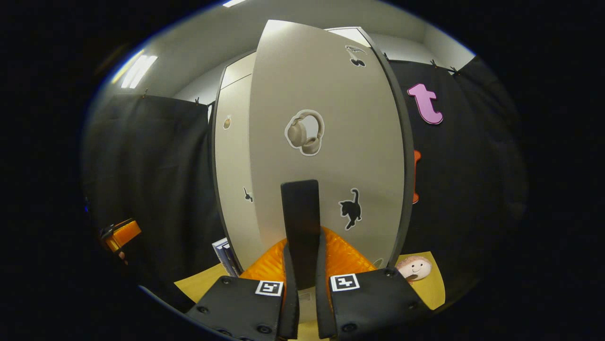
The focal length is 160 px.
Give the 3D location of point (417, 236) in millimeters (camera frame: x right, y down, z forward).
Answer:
(600, 371, 563)

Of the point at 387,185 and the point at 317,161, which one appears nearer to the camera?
the point at 317,161

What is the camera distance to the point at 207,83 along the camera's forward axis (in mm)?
1259

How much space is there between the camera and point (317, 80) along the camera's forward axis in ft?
0.505

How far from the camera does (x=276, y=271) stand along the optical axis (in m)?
0.078

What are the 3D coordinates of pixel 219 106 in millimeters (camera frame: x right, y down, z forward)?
(-270, -246, 389)

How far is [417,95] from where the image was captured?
0.517 m

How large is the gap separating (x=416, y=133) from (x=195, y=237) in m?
1.648

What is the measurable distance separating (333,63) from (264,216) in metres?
0.242

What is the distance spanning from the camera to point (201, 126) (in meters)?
0.984

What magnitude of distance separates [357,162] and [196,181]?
1.160 m

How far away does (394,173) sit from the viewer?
0.212m

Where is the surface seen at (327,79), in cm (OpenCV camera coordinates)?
(3.1, -13.8, 15.8)

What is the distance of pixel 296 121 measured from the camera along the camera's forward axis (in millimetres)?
150

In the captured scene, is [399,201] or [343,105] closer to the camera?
[343,105]

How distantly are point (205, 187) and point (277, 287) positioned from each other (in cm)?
115.3

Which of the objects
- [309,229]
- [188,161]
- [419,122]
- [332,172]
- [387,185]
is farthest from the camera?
[188,161]

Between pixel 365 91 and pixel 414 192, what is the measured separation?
643 millimetres

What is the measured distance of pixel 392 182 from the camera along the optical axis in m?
0.209

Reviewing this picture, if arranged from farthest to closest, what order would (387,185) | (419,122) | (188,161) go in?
1. (188,161)
2. (419,122)
3. (387,185)

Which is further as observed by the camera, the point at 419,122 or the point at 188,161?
the point at 188,161

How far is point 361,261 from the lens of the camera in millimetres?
80

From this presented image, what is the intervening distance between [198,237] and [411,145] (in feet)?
4.558
